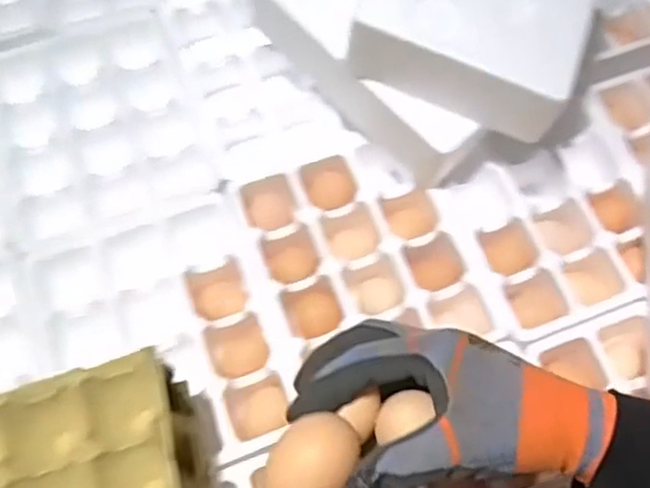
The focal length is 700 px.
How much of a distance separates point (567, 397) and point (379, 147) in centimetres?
38.4

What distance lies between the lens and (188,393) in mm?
557

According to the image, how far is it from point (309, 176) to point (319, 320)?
144mm

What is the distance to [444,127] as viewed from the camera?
599 millimetres

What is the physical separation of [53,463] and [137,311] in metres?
0.19

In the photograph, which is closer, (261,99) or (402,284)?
(402,284)

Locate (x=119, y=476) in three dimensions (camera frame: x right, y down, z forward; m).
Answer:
(-0.123, 0.145, 0.448)

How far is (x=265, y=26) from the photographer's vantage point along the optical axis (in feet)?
2.21

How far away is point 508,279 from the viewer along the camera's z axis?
60.6 centimetres

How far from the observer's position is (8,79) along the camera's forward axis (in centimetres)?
76.1

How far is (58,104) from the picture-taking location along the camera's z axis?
745 millimetres

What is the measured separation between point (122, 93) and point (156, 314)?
0.24m

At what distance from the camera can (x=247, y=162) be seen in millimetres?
683

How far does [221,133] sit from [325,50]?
14.9 cm

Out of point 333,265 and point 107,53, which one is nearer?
point 333,265

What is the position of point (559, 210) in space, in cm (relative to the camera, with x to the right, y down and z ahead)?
(22.7, -3.1, 64.4)

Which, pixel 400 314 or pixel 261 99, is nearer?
pixel 400 314

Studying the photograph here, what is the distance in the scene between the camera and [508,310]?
23.17 inches

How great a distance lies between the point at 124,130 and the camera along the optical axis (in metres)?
0.72

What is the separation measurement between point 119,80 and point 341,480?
545 millimetres

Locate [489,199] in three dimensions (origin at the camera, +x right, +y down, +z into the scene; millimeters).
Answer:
(158, -41, 644)
